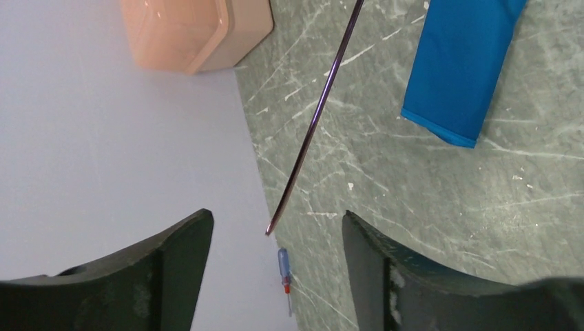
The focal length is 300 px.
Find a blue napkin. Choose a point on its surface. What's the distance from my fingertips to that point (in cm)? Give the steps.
Where the fingertips would meet: pixel (279, 202), depth ≈ 14.9 cm
Blue napkin: pixel (469, 25), depth ≈ 27.7 cm
Forward = object depth - fingertip depth = 27.7 - 14.9 = 12.8 cm
Right of the fingertips ≈ 17.4 cm
Down from the fingertips ≈ -15.1 cm
Straight-line distance = sqrt(forward^2 + right^2 + down^2) = sqrt(12.8^2 + 17.4^2 + (-15.1)^2) = 26.4 cm
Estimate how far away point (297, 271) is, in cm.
67.8
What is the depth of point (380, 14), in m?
0.37
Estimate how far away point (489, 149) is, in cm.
30.9
